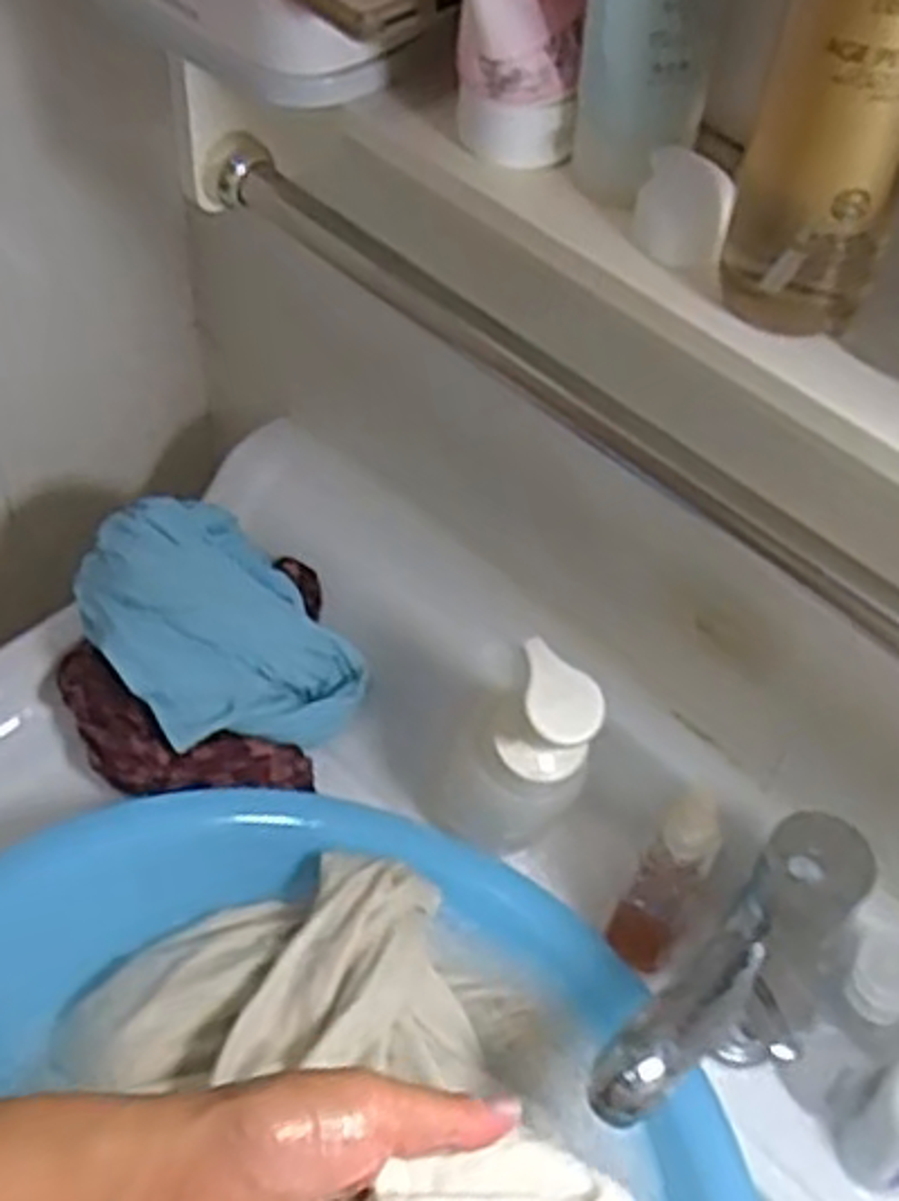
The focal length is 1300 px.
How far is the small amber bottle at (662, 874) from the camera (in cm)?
60.1
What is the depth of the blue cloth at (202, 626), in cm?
67.9
